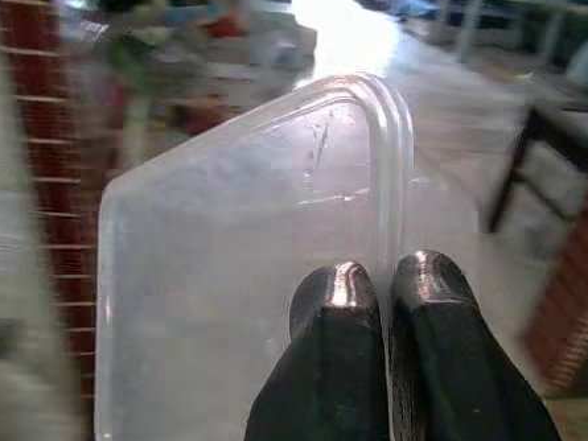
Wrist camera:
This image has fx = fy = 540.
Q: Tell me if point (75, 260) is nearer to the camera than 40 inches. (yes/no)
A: Yes
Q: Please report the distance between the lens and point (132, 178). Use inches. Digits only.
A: 6.6
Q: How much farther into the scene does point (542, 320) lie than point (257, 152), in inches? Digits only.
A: 37.0
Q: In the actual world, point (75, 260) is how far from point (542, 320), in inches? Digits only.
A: 35.0
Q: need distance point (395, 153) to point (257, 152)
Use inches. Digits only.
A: 1.8
